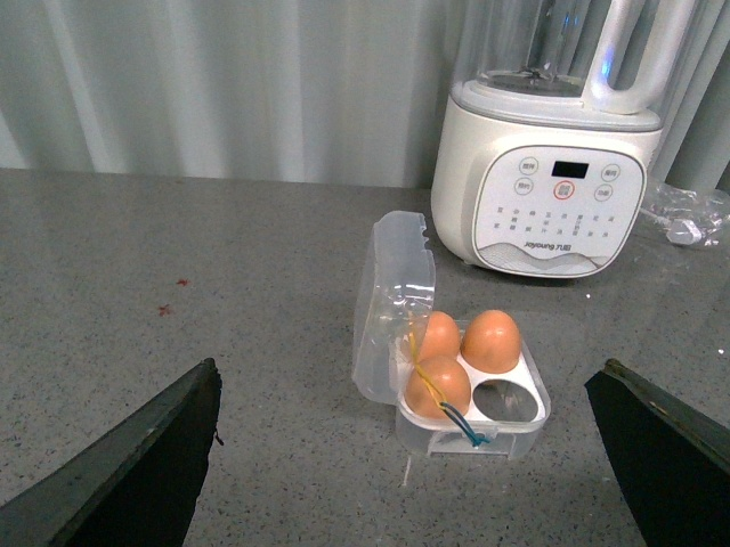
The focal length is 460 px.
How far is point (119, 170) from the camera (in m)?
0.717
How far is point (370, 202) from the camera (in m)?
0.663
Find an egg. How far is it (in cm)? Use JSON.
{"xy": [493, 342], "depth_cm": 30.8}
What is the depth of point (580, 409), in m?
0.335
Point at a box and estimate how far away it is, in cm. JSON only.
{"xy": [508, 413], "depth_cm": 29.0}
